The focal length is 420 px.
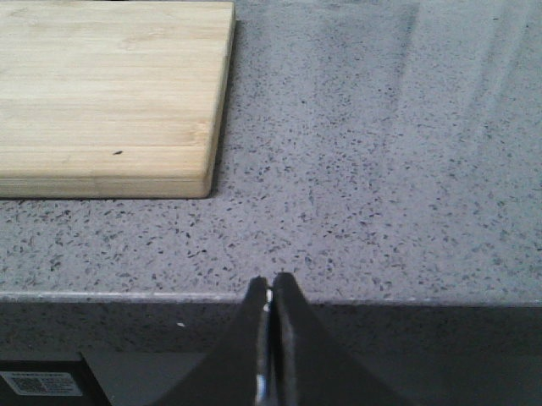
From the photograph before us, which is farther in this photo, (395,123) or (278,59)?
(278,59)

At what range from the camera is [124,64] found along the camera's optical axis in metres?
0.267

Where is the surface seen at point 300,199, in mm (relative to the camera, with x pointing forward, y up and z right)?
(197, -3, 15)

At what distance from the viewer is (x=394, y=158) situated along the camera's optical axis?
0.221m

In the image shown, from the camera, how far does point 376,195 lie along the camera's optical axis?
199mm

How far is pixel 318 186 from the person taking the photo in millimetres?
204

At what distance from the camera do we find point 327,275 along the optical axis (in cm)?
16.4

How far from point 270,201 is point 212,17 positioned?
0.674 feet

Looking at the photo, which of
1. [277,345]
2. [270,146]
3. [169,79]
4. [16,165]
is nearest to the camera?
[277,345]

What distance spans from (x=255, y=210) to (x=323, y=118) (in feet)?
0.293

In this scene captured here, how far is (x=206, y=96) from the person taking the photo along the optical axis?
237 mm

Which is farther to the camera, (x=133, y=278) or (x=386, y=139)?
(x=386, y=139)

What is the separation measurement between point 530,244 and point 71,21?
1.111ft

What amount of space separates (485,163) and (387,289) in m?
0.104

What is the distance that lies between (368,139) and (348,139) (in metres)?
0.011

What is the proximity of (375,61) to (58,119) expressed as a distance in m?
0.221

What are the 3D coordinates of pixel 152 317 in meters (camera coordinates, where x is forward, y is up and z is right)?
(0.161, -0.048, -0.045)

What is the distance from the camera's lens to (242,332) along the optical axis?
0.083m

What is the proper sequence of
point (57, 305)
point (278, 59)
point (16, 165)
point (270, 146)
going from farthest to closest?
1. point (278, 59)
2. point (270, 146)
3. point (16, 165)
4. point (57, 305)

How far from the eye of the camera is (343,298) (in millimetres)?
156

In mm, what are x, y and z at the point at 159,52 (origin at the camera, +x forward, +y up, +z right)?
(282, 94, -73)

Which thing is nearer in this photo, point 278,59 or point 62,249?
point 62,249

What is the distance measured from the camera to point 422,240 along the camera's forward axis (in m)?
0.178
